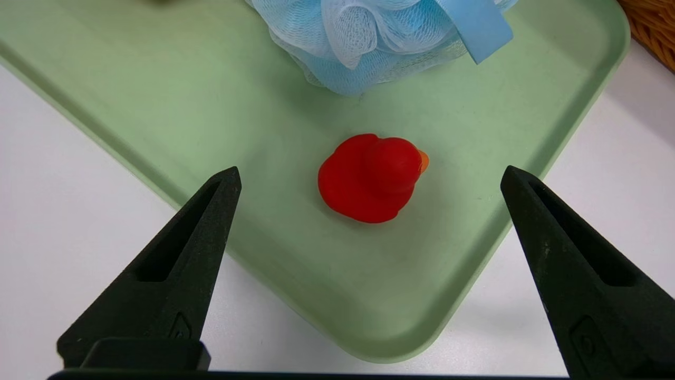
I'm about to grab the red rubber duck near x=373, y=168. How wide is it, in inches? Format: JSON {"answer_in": 1.8}
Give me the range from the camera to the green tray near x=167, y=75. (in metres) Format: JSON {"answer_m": 0.195}
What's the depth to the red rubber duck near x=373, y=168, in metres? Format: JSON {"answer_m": 0.158}
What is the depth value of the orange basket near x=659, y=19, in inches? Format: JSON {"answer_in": 8.0}
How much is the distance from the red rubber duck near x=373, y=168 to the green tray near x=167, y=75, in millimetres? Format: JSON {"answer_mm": 132}
